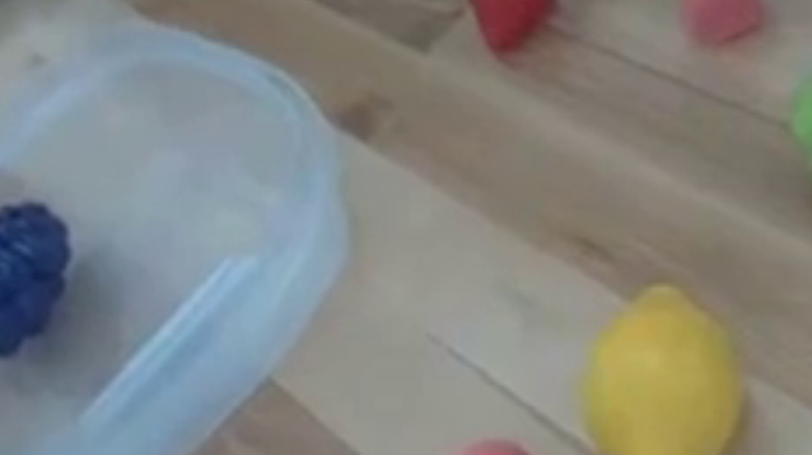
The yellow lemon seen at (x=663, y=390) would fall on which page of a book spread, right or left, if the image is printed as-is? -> right
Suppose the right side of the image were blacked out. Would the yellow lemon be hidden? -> yes
